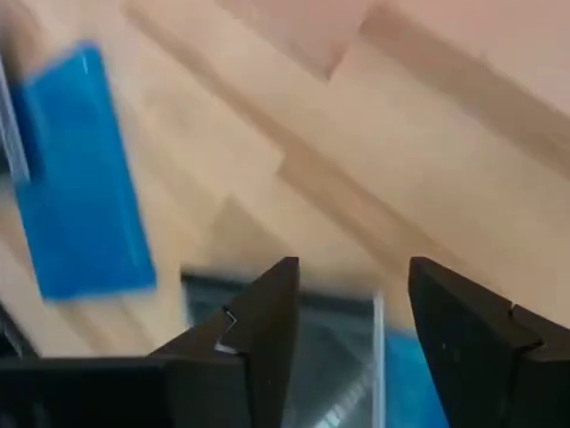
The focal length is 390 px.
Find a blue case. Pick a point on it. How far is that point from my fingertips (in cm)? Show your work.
Where the fingertips would meet: pixel (363, 280), depth ≈ 10.9 cm
Blue case: pixel (78, 203), depth ≈ 28.5 cm
Ahead = object depth - fingertip depth = 28.5 - 10.9 = 17.6 cm
Right of the fingertips ≈ -19.3 cm
Down from the fingertips ≈ -2.6 cm
Total distance = √(ahead² + right² + down²) = √(17.6² + (-19.3)² + (-2.6)²) = 26.2 cm
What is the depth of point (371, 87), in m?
0.181
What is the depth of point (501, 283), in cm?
16.8
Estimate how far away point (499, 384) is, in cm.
6.4
